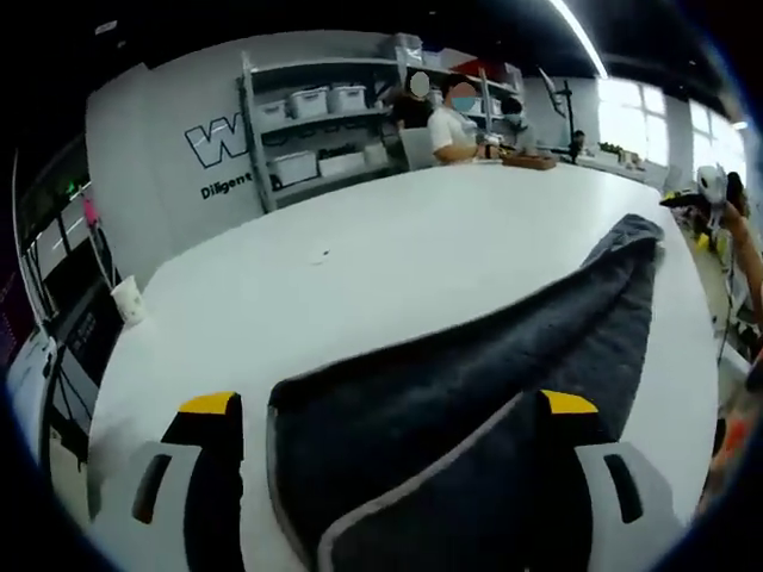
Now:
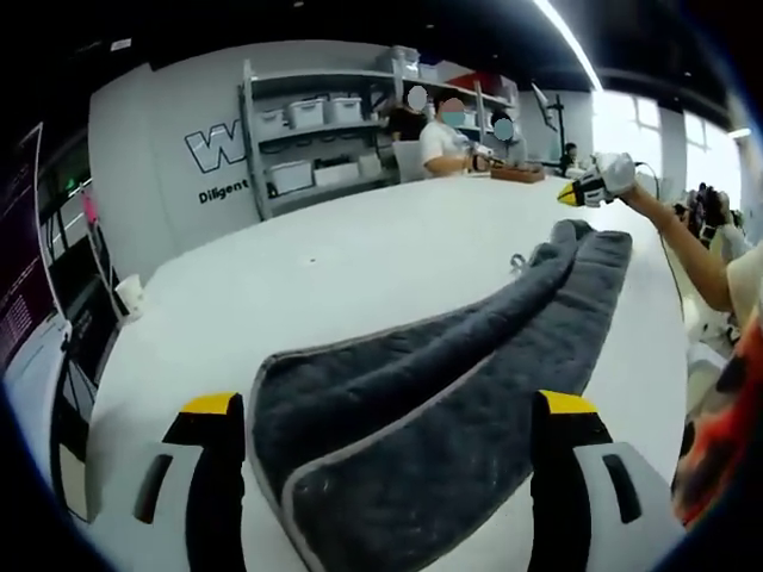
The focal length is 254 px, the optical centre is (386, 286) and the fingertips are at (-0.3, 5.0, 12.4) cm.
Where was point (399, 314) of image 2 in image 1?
[423, 320]
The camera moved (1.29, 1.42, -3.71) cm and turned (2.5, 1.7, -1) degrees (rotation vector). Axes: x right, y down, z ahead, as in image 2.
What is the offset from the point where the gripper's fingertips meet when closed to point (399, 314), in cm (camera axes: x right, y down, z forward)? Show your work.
Match in image 1: (423, 320)
Lens distortion: small
With the camera's turn undone = (423, 320) rotated by (-2.5, -1.7, 1) degrees = (415, 332)
Shift in y = 332 − 314 = 18 px
Pixels from centre = 332 − 286 = 46 px
Depth = (focal length × move down − pixels from centre × move ahead) ÷ shift = (254 × 1.42 − 46 × (-3.71)) ÷ 18 = (360.68 − (-170.66)) ÷ 18 = 531.34 ÷ 18 = 29.5 cm
Right of the camera = (x − centre x) × depth ÷ focal length = (399 − 386) × 29.5 ÷ 254 = 1.5 cm
Down from the camera = (y − centre y) × depth ÷ focal length = (314 − 286) × 29.5 ÷ 254 = 3.3 cm
From the fingertips = (right, down, depth) − fingertips = (1.5, 3.3, 29.5) − (-0.3, 5.0, 12.4) = (1.8, -1.7, 17.1) cm
If I closed now, would that point be between the fingertips? no
